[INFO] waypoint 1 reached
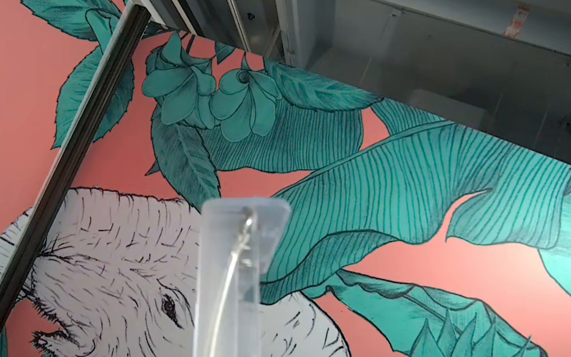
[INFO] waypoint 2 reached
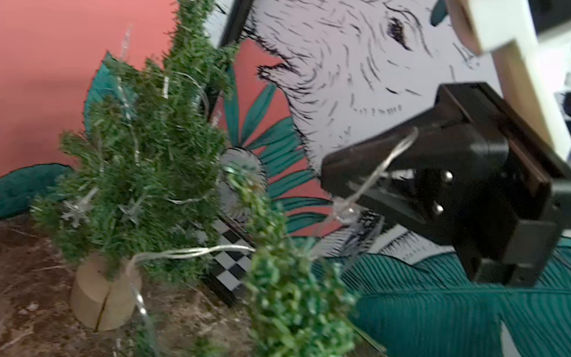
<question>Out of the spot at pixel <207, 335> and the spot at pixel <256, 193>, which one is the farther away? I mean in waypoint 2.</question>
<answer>the spot at pixel <207, 335></answer>
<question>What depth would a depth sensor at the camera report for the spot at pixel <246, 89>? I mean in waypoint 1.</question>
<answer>0.728 m</answer>
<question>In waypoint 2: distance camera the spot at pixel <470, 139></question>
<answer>0.213 m</answer>
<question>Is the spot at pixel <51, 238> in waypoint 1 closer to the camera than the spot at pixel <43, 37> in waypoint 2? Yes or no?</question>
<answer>no</answer>
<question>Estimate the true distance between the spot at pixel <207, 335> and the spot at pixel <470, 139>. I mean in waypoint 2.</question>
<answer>0.512 m</answer>
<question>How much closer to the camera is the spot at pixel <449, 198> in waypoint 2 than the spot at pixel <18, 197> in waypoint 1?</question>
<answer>0.439 m</answer>
